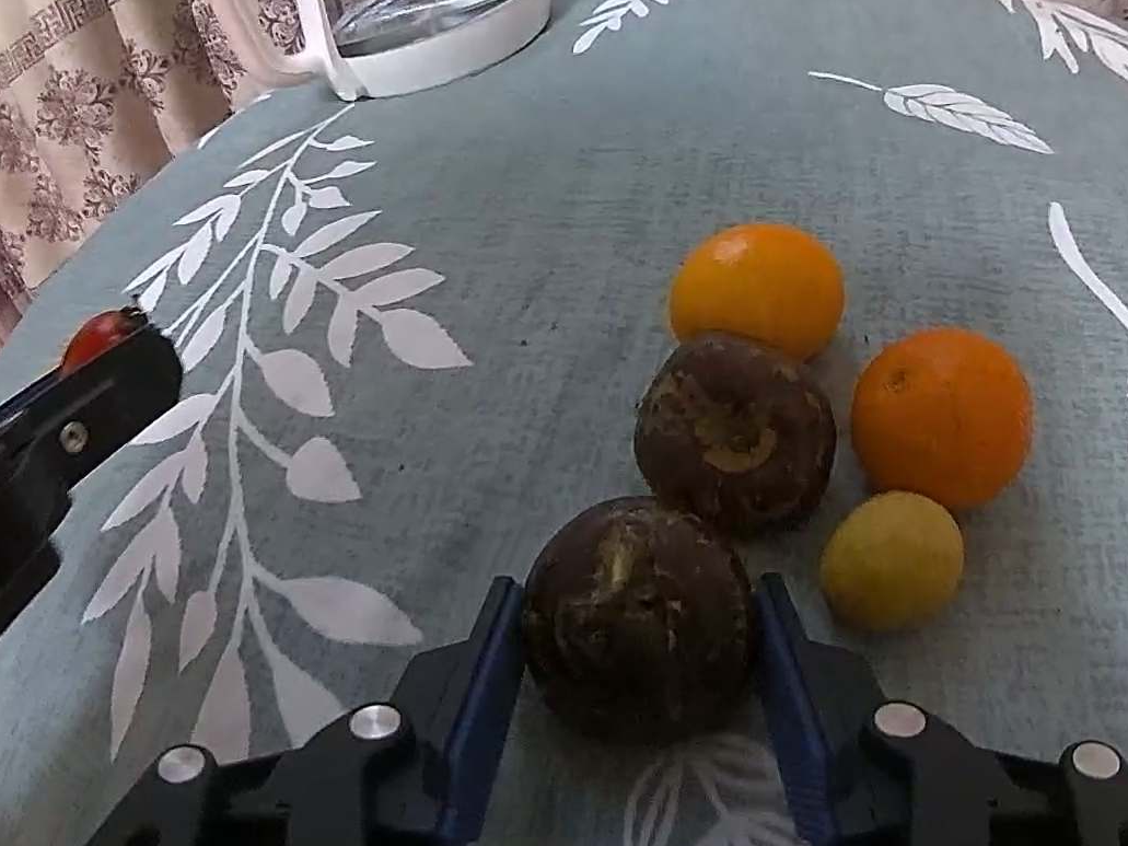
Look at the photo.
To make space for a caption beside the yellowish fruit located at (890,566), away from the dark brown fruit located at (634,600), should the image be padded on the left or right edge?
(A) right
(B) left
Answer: (A)
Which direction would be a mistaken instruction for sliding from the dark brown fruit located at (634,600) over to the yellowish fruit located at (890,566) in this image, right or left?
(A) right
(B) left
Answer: (B)
